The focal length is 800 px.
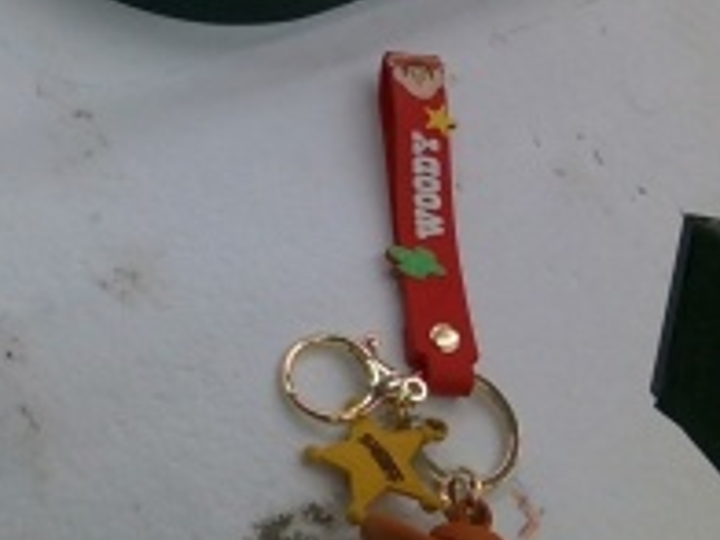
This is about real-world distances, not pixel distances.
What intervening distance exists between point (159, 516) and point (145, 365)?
34mm

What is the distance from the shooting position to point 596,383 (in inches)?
8.78

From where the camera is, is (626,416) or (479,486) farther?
(626,416)

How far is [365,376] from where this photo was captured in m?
0.20

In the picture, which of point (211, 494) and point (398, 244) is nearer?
point (211, 494)

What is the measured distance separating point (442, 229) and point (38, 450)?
0.12 meters

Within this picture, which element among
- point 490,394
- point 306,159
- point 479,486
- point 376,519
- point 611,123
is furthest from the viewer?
point 611,123

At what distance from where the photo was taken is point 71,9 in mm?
236

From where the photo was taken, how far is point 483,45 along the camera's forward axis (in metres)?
0.29

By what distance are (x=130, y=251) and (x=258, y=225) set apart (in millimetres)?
36

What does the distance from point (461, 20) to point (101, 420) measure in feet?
0.64

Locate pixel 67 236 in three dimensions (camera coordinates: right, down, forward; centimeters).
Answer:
(-7.4, -0.8, 19.4)

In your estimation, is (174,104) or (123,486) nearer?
(123,486)

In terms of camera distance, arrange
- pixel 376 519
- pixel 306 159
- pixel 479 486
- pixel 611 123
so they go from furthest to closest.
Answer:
1. pixel 611 123
2. pixel 306 159
3. pixel 479 486
4. pixel 376 519

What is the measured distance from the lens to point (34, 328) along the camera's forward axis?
0.585 ft

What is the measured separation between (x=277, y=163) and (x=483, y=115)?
76 mm

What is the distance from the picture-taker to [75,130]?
0.21m

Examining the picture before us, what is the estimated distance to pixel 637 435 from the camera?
219 millimetres

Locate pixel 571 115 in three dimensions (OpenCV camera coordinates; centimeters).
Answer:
(6.9, -5.2, 28.0)

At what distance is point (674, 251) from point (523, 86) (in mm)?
71

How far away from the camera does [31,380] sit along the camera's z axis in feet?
0.56

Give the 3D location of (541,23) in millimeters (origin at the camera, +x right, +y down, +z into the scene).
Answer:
(66, -91, 304)

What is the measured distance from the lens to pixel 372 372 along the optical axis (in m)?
0.20
